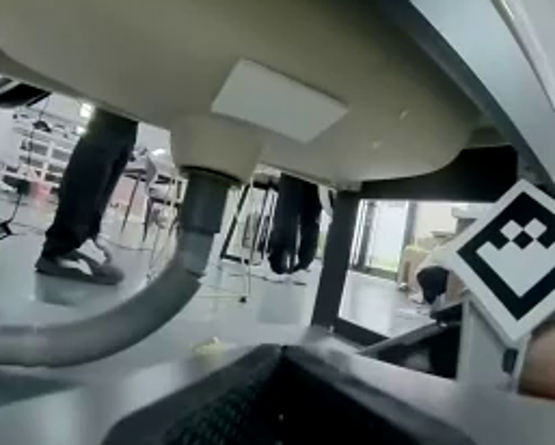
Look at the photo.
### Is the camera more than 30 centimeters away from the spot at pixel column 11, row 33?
no

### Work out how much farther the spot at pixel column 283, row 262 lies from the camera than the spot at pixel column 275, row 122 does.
around 196.9 centimeters

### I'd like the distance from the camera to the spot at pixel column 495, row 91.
around 16.6 centimeters

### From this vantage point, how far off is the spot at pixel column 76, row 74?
around 21.0 centimeters

